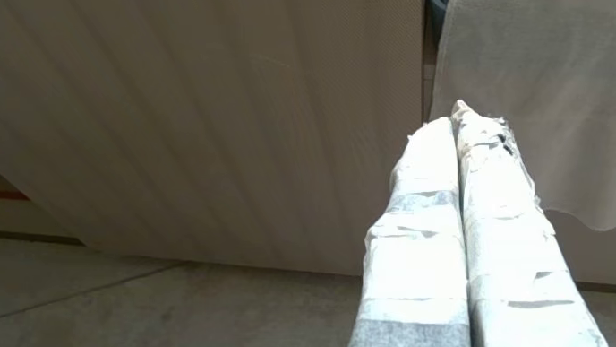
Is the spot at (342, 22) less than 500 millimetres from the camera?
[1] Yes [2] No
1
Seen from the camera, which is farther off, the spot at (562, 132) or the spot at (175, 344)?
[1] the spot at (562, 132) [2] the spot at (175, 344)
2
How distant is the spot at (221, 184) from the spot at (562, 132)?
[1] 296 millimetres [2] 174 millimetres
1
Which one is farther, camera-wise: the spot at (358, 129) or the spot at (137, 285)?
[1] the spot at (137, 285) [2] the spot at (358, 129)
1
Distance of the spot at (73, 314) from the lens?
[1] 1517 millimetres [2] 202 millimetres [3] 775 millimetres [4] 396 millimetres
3
how far is it the spot at (342, 22) to the spot at (73, 314)
[1] 1252 millimetres [2] 613 millimetres
2
Depth of the spot at (221, 184) from the viewer?
[1] 528 millimetres [2] 1009 millimetres
1
